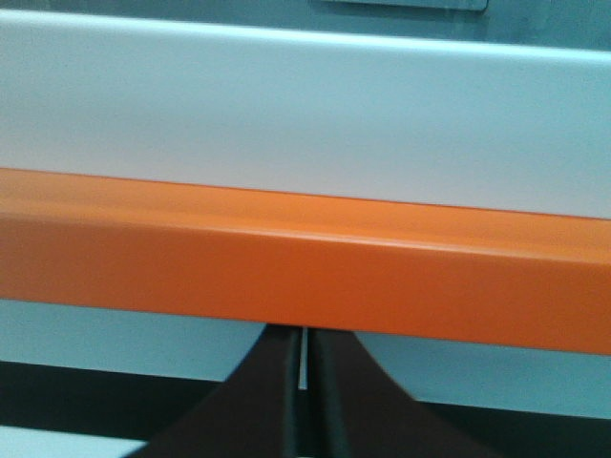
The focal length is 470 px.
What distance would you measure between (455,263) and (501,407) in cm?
10.2

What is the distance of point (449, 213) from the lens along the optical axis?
0.111m

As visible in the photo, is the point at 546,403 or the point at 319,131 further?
the point at 546,403

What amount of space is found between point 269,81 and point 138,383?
12.8cm

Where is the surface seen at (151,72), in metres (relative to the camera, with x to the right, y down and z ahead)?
(-0.036, -0.032, 0.107)

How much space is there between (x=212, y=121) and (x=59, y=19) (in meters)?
0.040

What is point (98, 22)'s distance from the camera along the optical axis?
0.105 metres

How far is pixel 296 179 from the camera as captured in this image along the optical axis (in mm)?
114

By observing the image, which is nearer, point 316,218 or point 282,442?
point 282,442

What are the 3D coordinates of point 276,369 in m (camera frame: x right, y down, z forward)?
(-0.006, 0.027, 0.081)

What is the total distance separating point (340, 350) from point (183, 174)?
57mm

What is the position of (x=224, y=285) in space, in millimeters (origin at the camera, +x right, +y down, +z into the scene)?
(-18, 16, 102)

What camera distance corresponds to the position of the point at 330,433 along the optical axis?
6.5 centimetres

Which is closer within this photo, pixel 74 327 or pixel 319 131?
pixel 319 131

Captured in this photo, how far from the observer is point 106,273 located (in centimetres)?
10.2

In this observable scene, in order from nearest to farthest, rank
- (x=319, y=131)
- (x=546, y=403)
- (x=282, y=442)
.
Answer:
1. (x=282, y=442)
2. (x=319, y=131)
3. (x=546, y=403)

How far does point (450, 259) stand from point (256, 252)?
4.0cm

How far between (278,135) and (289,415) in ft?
0.212

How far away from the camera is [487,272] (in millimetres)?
97

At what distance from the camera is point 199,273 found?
0.102 m

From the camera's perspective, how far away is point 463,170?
0.112m

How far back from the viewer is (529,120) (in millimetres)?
106

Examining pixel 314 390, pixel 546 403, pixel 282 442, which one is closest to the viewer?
pixel 282 442
